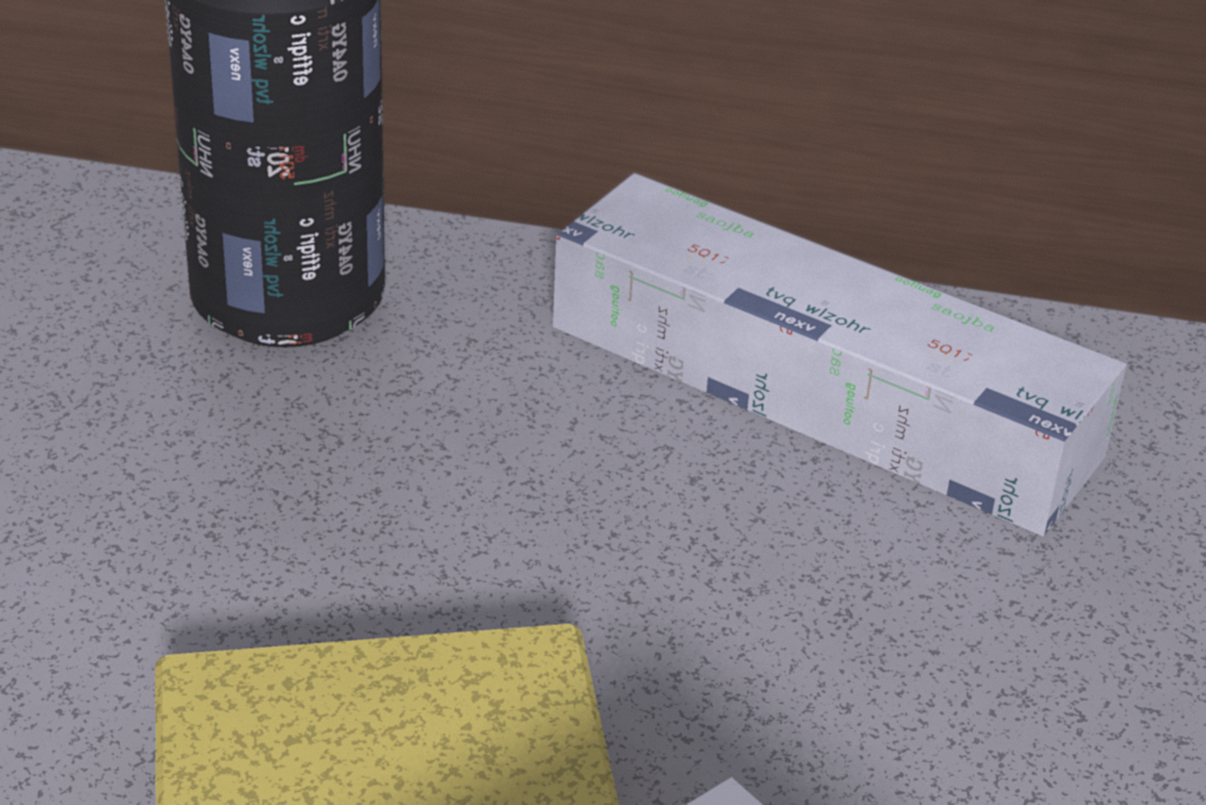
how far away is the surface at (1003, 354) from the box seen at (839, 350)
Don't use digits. five centimetres
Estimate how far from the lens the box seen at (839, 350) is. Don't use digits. seventy centimetres
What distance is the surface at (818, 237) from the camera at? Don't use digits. two hundred thirteen centimetres
